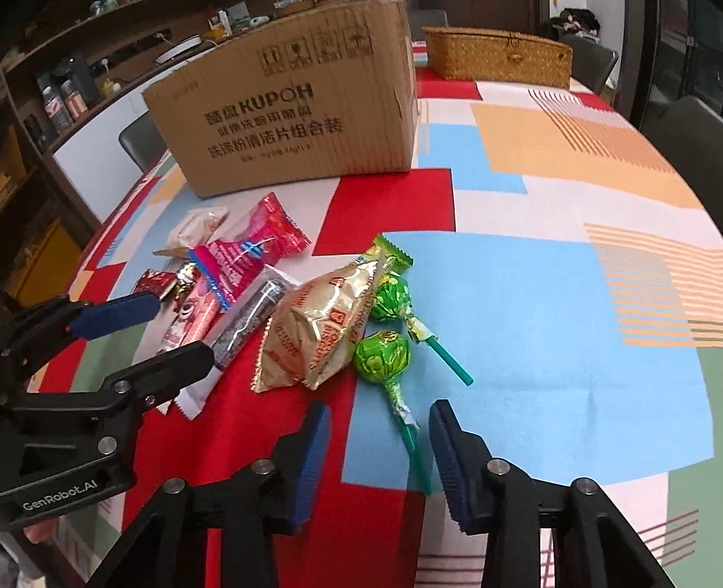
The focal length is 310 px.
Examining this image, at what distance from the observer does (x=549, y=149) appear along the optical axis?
24.9 centimetres

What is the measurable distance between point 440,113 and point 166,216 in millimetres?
352

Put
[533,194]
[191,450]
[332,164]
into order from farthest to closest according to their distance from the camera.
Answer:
[332,164], [533,194], [191,450]

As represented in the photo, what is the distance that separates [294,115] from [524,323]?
22.0 centimetres

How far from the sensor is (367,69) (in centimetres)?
17.2

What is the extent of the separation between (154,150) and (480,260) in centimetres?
96.7

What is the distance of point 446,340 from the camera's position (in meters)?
0.153

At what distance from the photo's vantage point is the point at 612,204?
190 mm

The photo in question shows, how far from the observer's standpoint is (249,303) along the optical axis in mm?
179

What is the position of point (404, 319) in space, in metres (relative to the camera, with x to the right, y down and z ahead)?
(0.020, 0.012, 0.145)

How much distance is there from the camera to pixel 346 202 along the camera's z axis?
23.9 cm

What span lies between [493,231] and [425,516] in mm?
174

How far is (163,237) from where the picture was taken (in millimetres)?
286

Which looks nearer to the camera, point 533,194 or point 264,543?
point 264,543

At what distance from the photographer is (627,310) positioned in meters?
0.136

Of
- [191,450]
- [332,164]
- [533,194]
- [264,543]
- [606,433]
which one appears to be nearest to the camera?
[264,543]

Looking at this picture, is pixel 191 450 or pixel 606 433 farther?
pixel 191 450

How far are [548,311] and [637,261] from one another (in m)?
0.100

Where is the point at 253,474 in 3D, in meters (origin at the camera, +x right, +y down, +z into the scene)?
(-0.030, 0.048, 0.069)

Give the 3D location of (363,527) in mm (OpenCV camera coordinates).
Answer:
(-1, 101, 106)

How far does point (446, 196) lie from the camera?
0.221m

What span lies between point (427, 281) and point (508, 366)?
6.8 centimetres
